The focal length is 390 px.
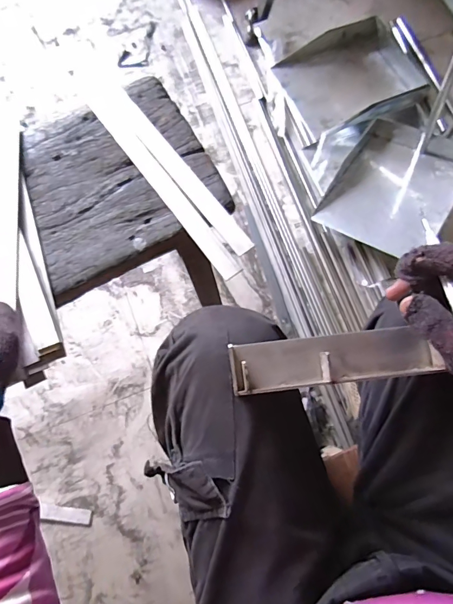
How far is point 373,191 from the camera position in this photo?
851mm

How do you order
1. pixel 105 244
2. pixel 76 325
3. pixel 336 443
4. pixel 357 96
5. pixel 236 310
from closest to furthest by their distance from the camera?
pixel 236 310 < pixel 105 244 < pixel 336 443 < pixel 76 325 < pixel 357 96

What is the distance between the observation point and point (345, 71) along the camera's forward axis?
1034mm

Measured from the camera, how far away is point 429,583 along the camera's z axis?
330mm

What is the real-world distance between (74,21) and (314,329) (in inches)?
42.02

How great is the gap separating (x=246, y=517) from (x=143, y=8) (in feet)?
4.239

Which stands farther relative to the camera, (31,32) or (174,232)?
(31,32)

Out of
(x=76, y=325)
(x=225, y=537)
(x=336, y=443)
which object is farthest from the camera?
(x=76, y=325)

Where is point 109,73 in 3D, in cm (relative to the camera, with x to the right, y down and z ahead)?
(-31.2, -60.8, 103.8)

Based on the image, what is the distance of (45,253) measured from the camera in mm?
483

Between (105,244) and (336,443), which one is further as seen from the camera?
(336,443)

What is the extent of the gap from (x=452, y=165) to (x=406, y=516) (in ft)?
2.603

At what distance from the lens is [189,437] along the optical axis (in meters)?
0.370

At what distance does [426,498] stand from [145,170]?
48.8cm

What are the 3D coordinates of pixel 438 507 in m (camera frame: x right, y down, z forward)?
(0.199, 0.193, 0.366)

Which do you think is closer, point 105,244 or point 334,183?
point 105,244

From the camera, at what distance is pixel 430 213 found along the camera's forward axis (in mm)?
831

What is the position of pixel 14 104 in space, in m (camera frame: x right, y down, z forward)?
(-0.556, -0.516, 1.022)

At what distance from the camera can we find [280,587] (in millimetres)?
334

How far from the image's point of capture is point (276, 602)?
33.0 cm

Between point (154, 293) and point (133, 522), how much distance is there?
464 mm

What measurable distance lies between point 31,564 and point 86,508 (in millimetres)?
520

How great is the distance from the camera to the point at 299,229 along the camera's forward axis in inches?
35.70
